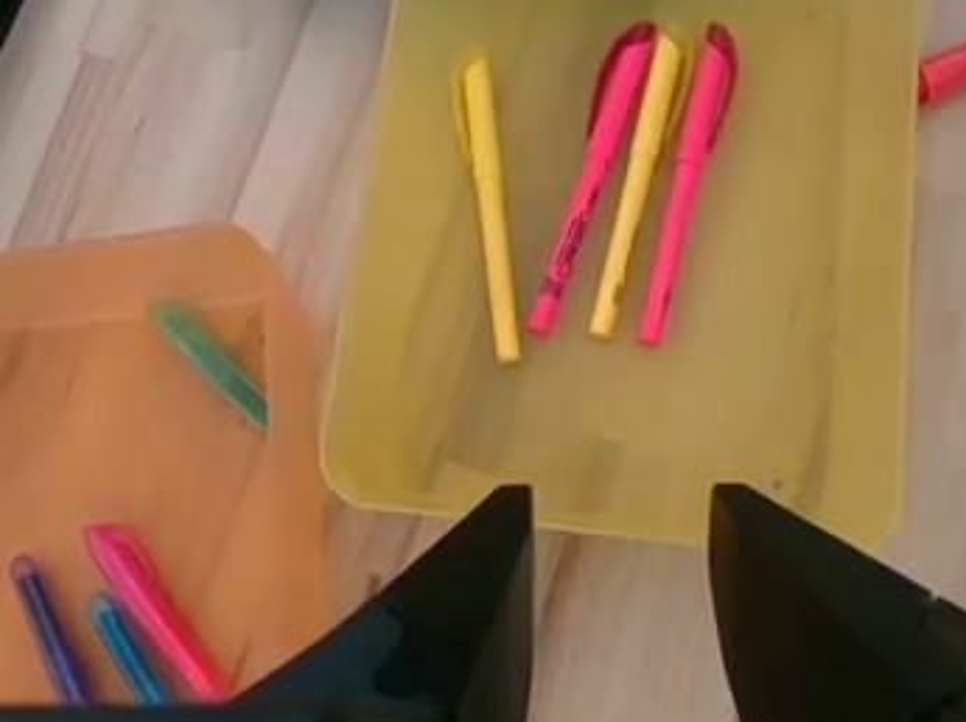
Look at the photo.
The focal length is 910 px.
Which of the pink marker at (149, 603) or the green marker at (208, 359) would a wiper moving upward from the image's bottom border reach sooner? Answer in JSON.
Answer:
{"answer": "the pink marker"}
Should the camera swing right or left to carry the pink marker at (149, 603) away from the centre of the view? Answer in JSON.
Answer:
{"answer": "right"}
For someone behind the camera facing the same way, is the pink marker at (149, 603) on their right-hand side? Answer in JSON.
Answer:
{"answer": "no"}
